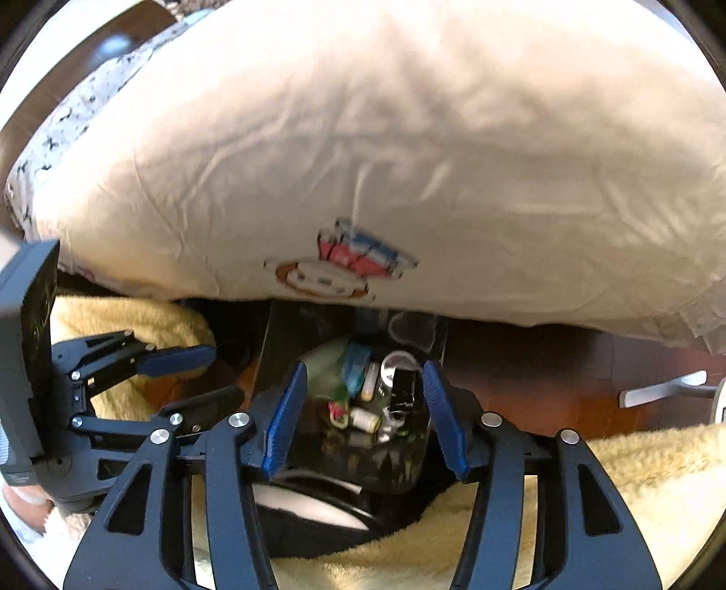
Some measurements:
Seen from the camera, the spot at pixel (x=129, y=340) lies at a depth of 149 mm.
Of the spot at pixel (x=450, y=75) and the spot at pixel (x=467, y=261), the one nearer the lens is the spot at pixel (x=450, y=75).
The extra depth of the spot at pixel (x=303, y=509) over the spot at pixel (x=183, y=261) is 66 mm.
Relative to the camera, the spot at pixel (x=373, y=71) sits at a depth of 66 mm.
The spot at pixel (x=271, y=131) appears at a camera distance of 89 mm.
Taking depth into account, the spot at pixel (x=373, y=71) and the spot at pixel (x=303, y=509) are 392 mm apart.
